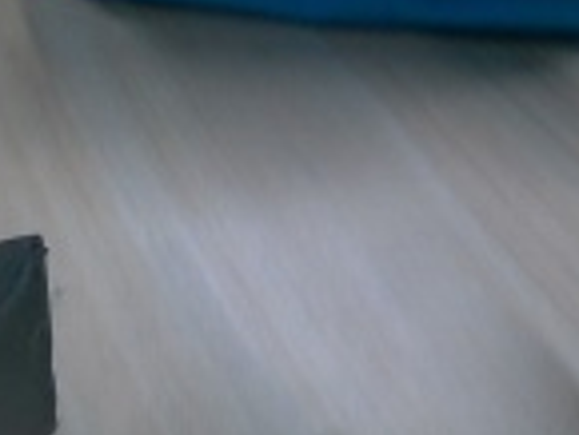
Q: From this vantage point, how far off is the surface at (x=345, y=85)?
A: Approximately 14.9 cm.
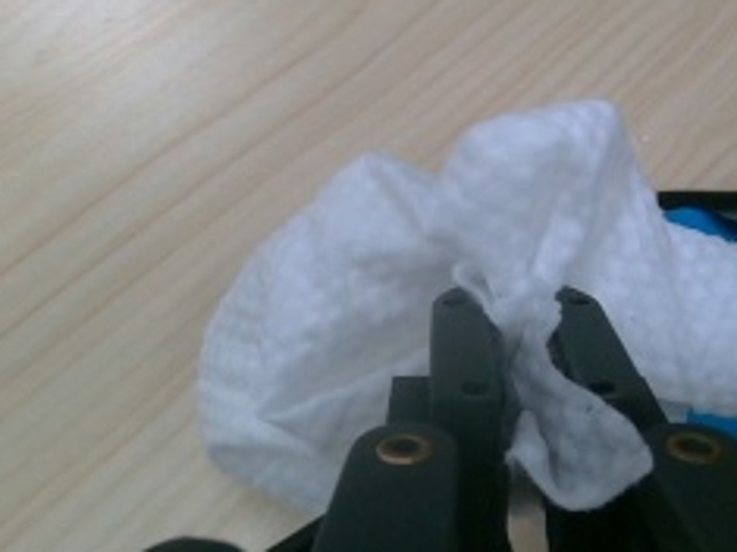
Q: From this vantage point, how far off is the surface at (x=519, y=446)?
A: Approximately 7.5 cm.
